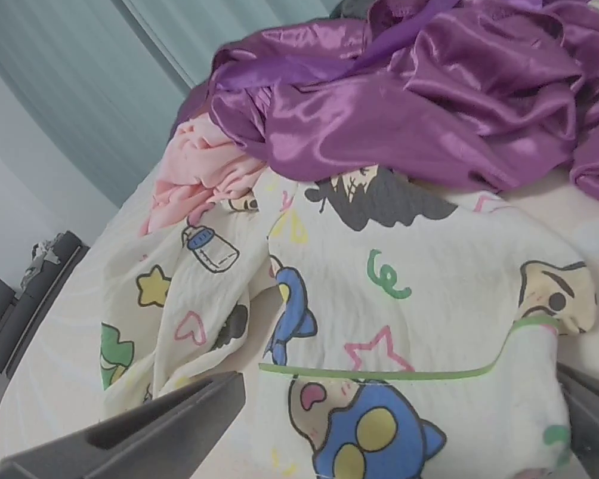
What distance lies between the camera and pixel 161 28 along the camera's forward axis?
134.7 cm

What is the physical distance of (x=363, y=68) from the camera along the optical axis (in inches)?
5.90

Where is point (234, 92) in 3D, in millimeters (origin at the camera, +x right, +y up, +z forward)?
(-45, 94, 191)

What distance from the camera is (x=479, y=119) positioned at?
105mm

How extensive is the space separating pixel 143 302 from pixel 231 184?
91mm

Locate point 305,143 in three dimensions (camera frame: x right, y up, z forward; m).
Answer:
(0.002, 0.045, 0.143)

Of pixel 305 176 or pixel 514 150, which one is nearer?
pixel 514 150

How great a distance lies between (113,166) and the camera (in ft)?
7.463

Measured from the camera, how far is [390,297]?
0.109 meters

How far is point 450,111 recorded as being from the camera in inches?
4.52

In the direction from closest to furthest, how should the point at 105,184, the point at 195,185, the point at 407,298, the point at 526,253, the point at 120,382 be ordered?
the point at 526,253
the point at 407,298
the point at 120,382
the point at 195,185
the point at 105,184

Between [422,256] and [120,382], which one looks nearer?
[422,256]

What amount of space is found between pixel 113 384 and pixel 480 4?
0.292 m

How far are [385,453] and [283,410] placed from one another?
4.2 cm

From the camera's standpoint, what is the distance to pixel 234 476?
0.414ft

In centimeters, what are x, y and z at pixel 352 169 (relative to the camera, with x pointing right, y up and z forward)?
(2.2, 3.0, 12.8)

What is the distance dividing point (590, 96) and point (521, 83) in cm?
3.4

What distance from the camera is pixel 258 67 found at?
18.4cm

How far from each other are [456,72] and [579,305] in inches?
4.31

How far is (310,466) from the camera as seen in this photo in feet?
0.310

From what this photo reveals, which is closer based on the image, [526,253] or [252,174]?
[526,253]

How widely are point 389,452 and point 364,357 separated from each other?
32 millimetres

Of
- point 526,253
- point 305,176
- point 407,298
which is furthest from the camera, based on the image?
point 305,176
